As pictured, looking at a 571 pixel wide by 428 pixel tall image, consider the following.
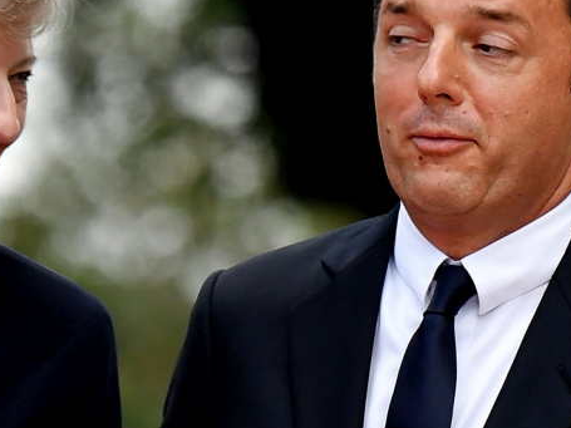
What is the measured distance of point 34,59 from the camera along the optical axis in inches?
243

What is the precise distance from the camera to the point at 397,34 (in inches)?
221

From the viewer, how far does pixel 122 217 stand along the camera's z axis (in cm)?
1577

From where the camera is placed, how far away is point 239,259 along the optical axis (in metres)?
14.9

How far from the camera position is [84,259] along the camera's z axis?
15.7 m

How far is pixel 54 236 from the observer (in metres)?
15.7

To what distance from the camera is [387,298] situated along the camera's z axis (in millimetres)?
5971

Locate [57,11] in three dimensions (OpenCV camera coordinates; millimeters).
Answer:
(-428, -379, 6270)

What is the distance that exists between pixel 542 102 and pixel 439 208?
0.79ft

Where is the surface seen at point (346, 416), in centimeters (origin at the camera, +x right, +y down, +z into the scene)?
(10, 34, 564)

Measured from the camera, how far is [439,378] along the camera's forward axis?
5.46 m

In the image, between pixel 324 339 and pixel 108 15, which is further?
pixel 108 15

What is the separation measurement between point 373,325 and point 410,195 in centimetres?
40

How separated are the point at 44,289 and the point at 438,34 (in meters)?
1.24

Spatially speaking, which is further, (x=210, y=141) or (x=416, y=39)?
(x=210, y=141)

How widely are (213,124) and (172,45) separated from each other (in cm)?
42

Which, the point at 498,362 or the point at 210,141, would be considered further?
the point at 210,141

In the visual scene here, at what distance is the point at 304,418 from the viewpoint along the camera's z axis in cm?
574

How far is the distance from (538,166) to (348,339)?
54 centimetres

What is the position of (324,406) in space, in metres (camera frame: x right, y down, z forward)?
(0.07, 0.33, 5.73)

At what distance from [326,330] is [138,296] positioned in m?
9.39
